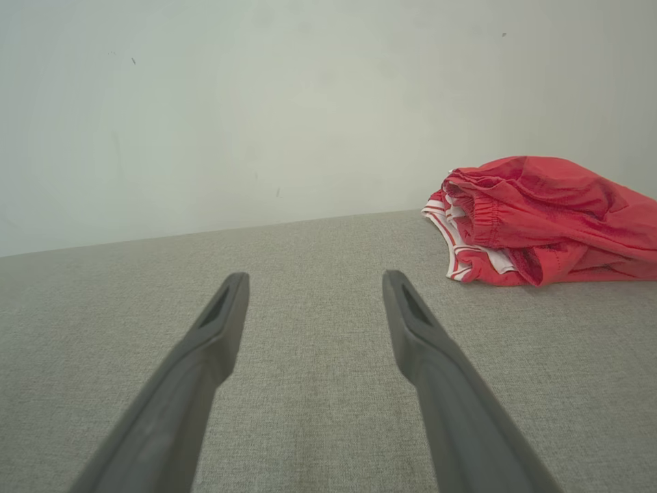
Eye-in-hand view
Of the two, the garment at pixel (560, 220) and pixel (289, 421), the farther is the garment at pixel (560, 220).
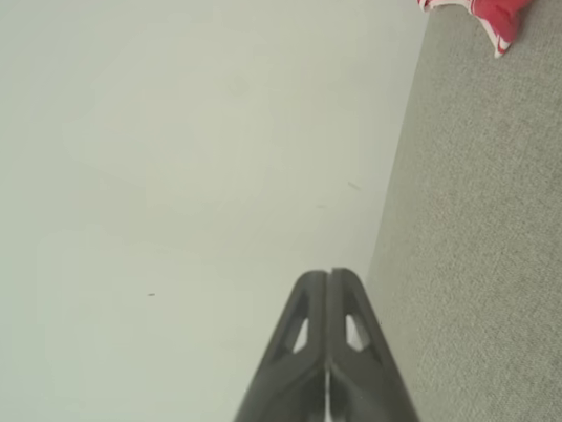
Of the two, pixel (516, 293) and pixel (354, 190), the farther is pixel (354, 190).
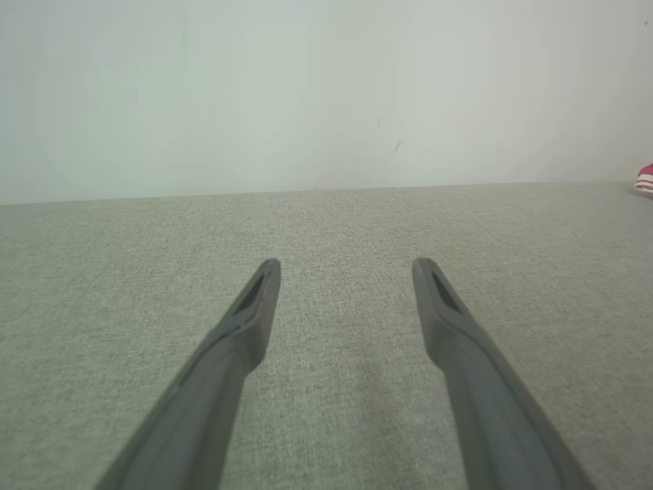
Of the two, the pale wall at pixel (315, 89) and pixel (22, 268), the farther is the pale wall at pixel (315, 89).
